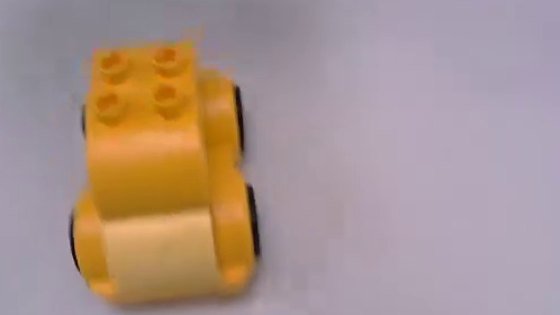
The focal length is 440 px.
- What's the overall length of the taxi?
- around 0.087 m
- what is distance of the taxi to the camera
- around 0.126 m
